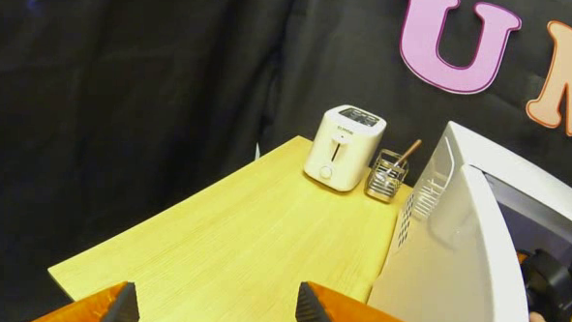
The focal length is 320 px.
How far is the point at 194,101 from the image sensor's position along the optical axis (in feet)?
2.161

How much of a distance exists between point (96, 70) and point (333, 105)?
655mm

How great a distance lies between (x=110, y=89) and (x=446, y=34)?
0.810 metres

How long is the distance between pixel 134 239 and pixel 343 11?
846mm

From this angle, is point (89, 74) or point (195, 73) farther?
point (195, 73)

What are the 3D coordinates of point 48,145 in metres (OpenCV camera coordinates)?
(-0.378, -0.027, 0.391)

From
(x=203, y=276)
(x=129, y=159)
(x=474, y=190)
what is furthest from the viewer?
(x=129, y=159)

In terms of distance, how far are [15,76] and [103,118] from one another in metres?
0.188

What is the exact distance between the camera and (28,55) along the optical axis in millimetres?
301

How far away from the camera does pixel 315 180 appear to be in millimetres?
689

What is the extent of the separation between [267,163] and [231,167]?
1.162ft

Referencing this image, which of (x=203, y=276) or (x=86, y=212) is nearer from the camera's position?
(x=203, y=276)

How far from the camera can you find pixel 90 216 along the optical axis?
52.3cm

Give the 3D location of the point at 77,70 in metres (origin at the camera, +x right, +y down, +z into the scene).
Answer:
(-0.320, -0.166, 0.386)

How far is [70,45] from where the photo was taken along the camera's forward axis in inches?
13.92

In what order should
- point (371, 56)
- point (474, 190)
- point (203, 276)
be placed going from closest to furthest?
point (474, 190) → point (203, 276) → point (371, 56)

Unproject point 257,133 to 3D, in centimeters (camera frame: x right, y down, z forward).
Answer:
(-9.1, -10.1, 101.3)

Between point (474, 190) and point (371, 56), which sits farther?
point (371, 56)

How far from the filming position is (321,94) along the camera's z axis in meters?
0.902

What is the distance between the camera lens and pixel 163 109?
582mm

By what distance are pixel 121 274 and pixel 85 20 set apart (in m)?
0.426

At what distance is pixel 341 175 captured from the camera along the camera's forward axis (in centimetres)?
66.1

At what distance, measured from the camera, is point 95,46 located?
39.4 cm
